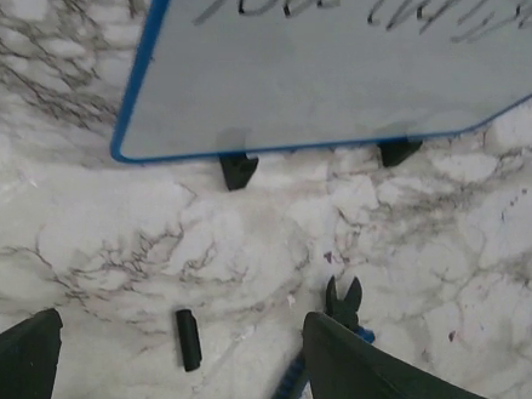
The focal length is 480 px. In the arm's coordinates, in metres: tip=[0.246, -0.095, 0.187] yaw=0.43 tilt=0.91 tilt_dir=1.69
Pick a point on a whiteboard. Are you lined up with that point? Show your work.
Whiteboard: at (262, 56)
Where the gripper would land if lowered vertically: (95, 286)
Error right in the picture ≈ 0.055 m
Error up in the picture ≈ 0.109 m
Picture right, in the arm's axes = (cos(yaw), sin(yaw)) = (cos(0.43), sin(0.43)) = (0.909, 0.417)
Picture up, in the arm's axes = (-sin(yaw), cos(yaw)) = (-0.417, 0.909)
Move = error right × picture right + error up × picture up = 0.055 × (0.909, 0.417) + 0.109 × (-0.417, 0.909) = (0.005, 0.122) m
New position = tip + move = (0.246, -0.095) + (0.005, 0.122) = (0.251, 0.027) m
Distance to move = √(0.005² + 0.122²) = 0.122 m
Lined up (within 0.02 m)? 0.122 ≥ 0.02, so no
